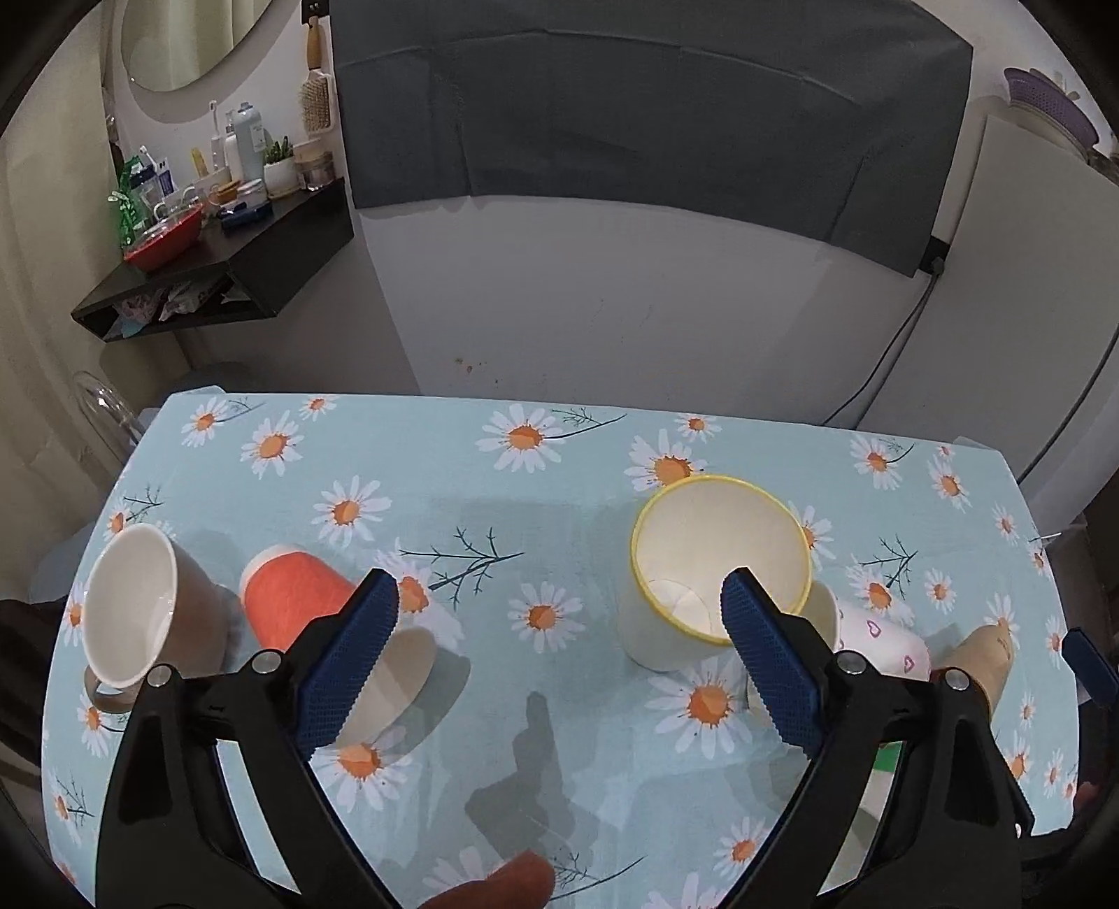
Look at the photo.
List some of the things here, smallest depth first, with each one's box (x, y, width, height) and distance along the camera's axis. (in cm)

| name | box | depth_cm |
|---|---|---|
| white cup with hearts | [801, 581, 130, 99] | 14.5 |
| red and white cup | [239, 545, 197, 202] | 16.0 |
| white yellow-rimmed container | [618, 474, 194, 197] | 18.7 |
| black wall shelf | [71, 179, 283, 162] | 50.2 |
| potted plant | [264, 136, 35, 63] | 54.3 |

